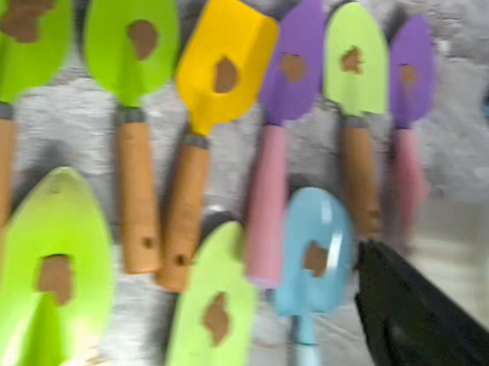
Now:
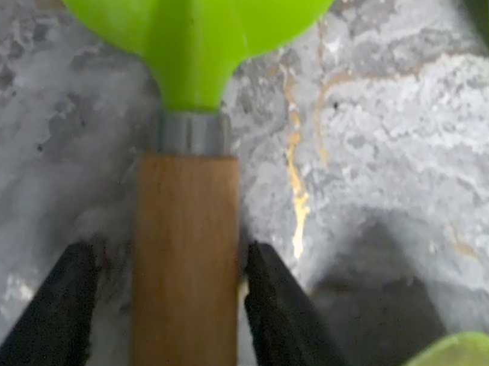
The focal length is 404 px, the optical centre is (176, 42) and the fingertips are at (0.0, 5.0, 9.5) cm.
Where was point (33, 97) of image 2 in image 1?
out of view
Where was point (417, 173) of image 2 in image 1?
[65, 124]
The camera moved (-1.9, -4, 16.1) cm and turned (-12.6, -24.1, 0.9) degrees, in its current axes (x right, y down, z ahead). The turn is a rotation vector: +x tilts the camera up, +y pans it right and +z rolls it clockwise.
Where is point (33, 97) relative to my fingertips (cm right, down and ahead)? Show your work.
In image 1: out of view, so can't triangulate
Estimated depth ≈ 9.5 cm
Right of the camera = (x - centre x) × depth / focal length = (33 - 176) × 9.5 / 404 = -3.4 cm
Down from the camera = (y - centre y) × depth / focal length = (97 - 42) × 9.5 / 404 = 1.3 cm
Offset = (right, down, depth) - fingertips = (-3.4, 1.3, 9.5) - (0.0, 5.0, 9.5) = (-3.4, -3.7, 0.0) cm
Between the fingers? no
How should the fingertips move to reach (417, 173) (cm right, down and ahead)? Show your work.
In image 1: (65, 124)
Lens distortion: small
Corrected for the turn = (65, 124) rotated by (12.6, 24.1, -0.9) degrees = (240, 32)
Disparity in x = 240 - 417 = -177 px
Pixels from centre = 240 - 176 = 64 px
Depth = (focal length × move right - pixels from centre × move ahead) / disparity = (404 × (-1.9) - 64 × 16.1) / (-177) = (-767.6 - 1030.4) / (-177) = -1798 / (-177) = 10.2 cm
Right of the camera ≈ 6.1 cm
Down from the camera ≈ 3.1 cm
Offset = (right, down, depth) - fingertips = (6.1, 3.1, 10.2) - (0.0, 5.0, 9.5) = (6.1, -1.9, 0.7) cm
Between the fingers? no
